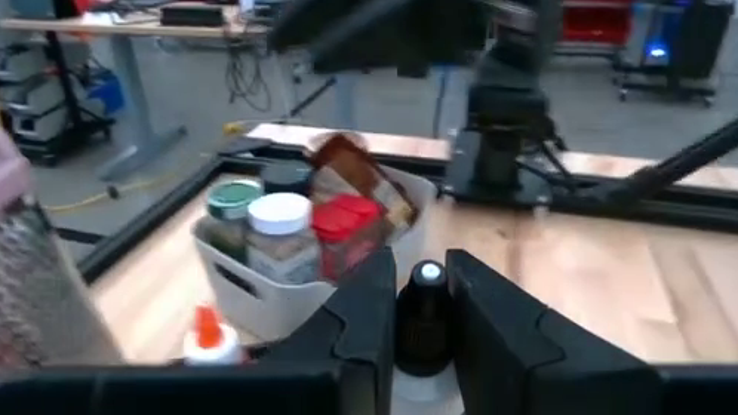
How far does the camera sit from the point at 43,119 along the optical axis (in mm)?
2523

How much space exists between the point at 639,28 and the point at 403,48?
4.51m

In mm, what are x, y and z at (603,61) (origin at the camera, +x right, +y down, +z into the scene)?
(2201, -1366, 4384)

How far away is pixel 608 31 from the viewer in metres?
4.12

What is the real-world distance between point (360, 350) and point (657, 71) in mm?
4419

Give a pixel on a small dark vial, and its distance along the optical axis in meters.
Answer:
(421, 323), 0.094 meters

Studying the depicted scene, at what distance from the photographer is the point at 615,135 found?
118.33 inches

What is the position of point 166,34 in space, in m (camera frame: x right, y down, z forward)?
(-0.834, -0.713, 1.961)

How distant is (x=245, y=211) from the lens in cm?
37.2

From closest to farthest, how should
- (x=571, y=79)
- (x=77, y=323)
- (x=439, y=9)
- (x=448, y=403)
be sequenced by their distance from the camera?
(x=448, y=403)
(x=439, y=9)
(x=77, y=323)
(x=571, y=79)

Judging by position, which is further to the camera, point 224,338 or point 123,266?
point 123,266

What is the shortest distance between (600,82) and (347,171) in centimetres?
420.6

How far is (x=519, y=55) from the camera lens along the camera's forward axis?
0.23 metres

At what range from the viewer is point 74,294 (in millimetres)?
297

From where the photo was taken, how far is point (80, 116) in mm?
2741

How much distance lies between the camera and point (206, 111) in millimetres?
3329

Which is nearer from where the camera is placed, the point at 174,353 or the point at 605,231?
the point at 174,353

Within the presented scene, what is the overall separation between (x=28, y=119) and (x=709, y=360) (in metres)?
2.97
